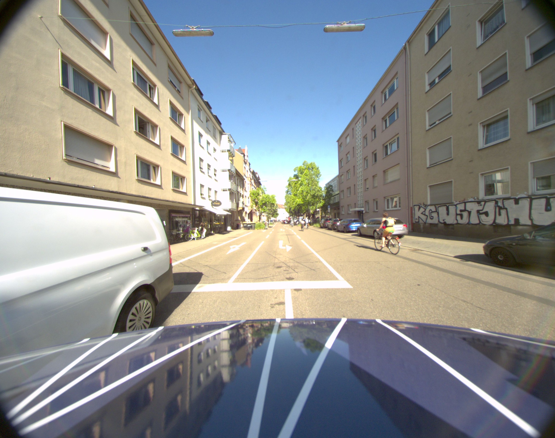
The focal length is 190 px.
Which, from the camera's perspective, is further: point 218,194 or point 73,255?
point 218,194

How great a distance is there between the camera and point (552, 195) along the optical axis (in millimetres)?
7856

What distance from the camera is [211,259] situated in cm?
888

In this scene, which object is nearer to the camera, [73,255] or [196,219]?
[73,255]

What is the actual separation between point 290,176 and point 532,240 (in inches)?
2165

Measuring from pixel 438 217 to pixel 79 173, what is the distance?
2033 centimetres

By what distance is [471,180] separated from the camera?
11051 mm

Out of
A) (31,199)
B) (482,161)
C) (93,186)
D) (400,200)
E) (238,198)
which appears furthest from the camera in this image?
(238,198)

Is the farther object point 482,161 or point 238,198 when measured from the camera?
point 238,198

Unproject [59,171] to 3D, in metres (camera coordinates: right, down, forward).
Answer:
(-8.26, -1.88, 7.34)

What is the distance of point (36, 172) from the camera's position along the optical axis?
6.65 metres

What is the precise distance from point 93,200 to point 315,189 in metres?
31.9

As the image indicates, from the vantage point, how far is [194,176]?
18.8 m

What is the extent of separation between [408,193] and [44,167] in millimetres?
21394

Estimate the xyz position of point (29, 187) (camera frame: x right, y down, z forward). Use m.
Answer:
(-7.51, -1.01, 5.88)

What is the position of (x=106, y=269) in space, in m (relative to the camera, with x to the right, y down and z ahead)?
(-1.89, 0.53, 2.14)

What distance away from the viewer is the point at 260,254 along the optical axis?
9.48 meters

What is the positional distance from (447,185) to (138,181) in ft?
63.3

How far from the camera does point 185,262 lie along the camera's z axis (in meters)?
8.44

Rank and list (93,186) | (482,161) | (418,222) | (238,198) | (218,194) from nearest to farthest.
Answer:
(93,186) < (482,161) < (418,222) < (218,194) < (238,198)

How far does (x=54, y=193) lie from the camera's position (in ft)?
23.3

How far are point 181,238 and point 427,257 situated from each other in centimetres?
1506

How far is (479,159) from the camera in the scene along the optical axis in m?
10.6
